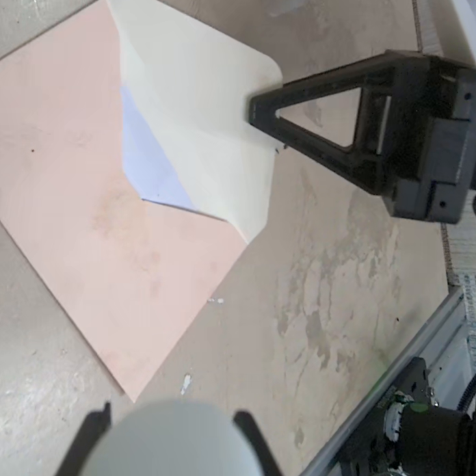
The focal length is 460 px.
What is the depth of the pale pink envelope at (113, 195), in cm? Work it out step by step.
True size ~ 16.6 cm
Edge pixels: (12, 52), (196, 314)
Apparent size = sqrt((196 - 12)**2 + (314 - 52)**2) = 320 px
Distance = focal length * true size / apparent size = 460 * 16.6 / 320 = 23.9 cm
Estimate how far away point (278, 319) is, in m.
0.334
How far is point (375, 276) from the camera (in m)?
0.461
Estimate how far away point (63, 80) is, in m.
0.224
